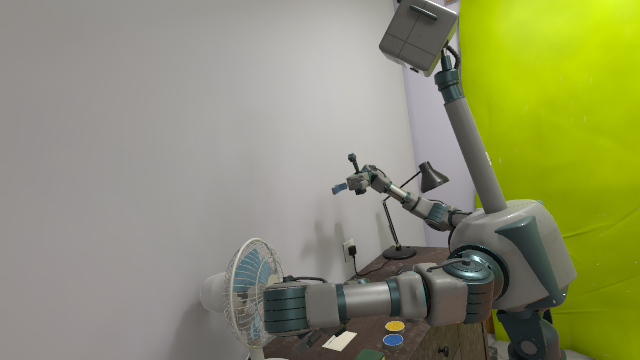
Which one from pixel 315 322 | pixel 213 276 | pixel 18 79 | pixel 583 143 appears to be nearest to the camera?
pixel 315 322

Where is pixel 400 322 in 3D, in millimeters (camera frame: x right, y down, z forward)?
(253, 448, 1124)

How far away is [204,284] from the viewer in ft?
3.019

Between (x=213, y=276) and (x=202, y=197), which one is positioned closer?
(x=213, y=276)

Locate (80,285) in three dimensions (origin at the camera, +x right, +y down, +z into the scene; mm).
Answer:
(-502, 221, 750)

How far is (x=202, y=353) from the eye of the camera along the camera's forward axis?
970mm

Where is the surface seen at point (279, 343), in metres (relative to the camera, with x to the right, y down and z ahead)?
(-0.130, 0.524, 1.147)

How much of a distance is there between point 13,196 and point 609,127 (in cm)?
220.5

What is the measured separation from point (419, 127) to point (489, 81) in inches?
18.81

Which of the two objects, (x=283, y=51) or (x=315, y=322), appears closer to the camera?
(x=315, y=322)

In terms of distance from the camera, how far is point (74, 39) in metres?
0.774

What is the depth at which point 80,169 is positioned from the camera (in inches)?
30.13

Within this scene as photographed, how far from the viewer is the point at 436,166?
7.346 ft

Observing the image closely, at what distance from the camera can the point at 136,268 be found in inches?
33.27

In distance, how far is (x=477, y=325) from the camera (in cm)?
162.5

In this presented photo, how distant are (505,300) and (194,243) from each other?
30.22 inches

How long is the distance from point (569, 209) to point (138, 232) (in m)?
1.951

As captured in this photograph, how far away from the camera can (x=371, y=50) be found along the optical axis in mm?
1926

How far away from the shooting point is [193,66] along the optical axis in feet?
3.322

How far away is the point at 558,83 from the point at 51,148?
2072 millimetres

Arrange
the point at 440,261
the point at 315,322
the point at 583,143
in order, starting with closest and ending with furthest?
the point at 315,322 < the point at 440,261 < the point at 583,143

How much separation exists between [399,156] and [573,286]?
1127mm

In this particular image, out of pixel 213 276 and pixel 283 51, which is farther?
pixel 283 51
